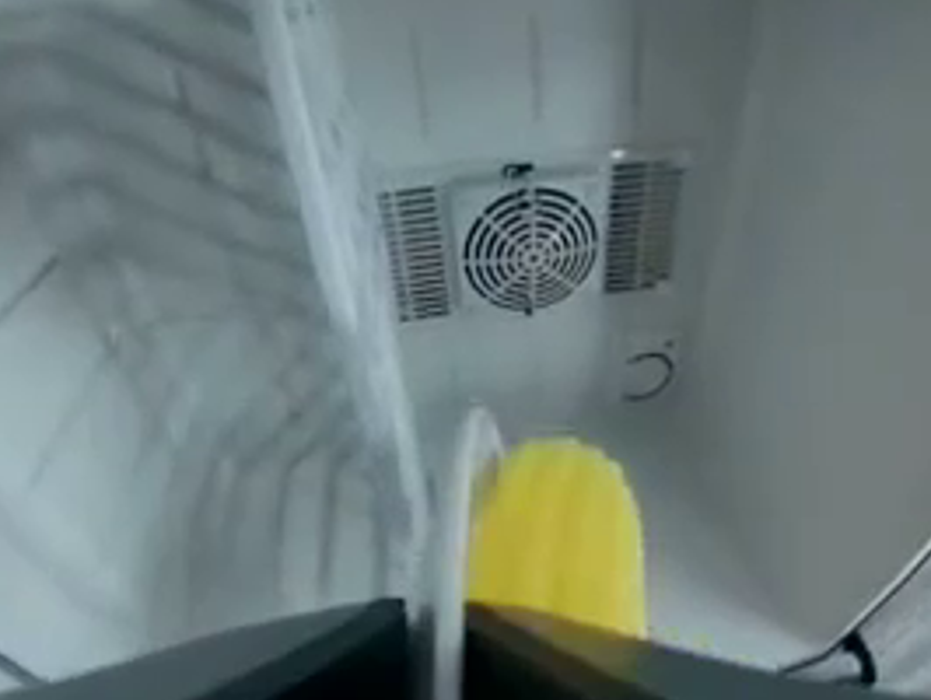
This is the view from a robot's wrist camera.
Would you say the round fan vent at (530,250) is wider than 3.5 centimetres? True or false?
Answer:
True
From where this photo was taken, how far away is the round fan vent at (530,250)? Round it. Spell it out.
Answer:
Thirty centimetres
